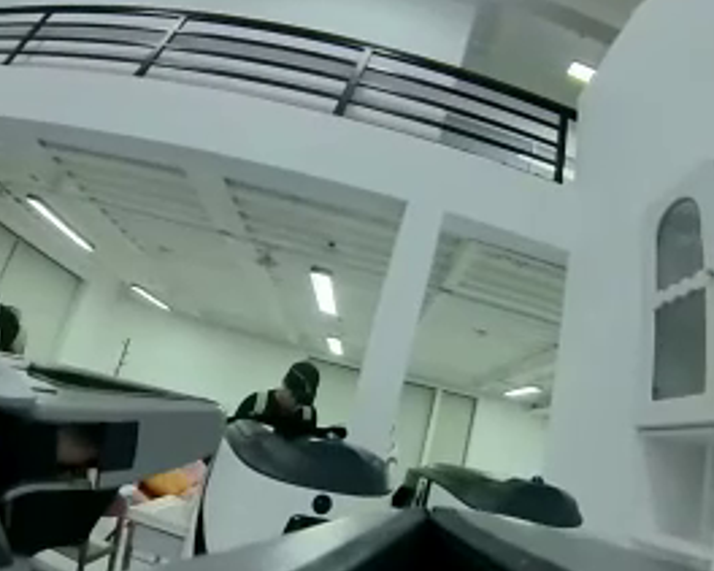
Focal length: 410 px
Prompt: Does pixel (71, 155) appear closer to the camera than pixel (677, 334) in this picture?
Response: nope

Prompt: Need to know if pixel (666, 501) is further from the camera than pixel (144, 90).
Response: nope

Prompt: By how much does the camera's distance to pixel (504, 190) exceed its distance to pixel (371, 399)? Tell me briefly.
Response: The difference in camera distance, pixel (504, 190) minus pixel (371, 399), is 0.32 m.

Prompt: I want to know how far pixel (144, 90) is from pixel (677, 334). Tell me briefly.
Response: The direct distance between pixel (144, 90) and pixel (677, 334) works out to 3.06 m.

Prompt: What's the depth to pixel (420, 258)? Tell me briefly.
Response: Pixel (420, 258) is at a depth of 2.10 m.

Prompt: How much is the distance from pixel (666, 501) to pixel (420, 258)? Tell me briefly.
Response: Measured in 3D, the distance from pixel (666, 501) to pixel (420, 258) is 1.58 m.

